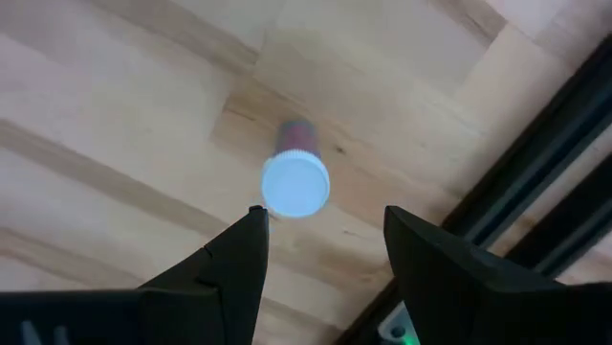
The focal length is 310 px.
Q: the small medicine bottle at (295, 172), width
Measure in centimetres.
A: 2.5
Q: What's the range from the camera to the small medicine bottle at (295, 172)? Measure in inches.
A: 4.8
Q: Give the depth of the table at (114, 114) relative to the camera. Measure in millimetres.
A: 173
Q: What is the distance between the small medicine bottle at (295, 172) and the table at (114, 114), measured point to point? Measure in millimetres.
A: 119
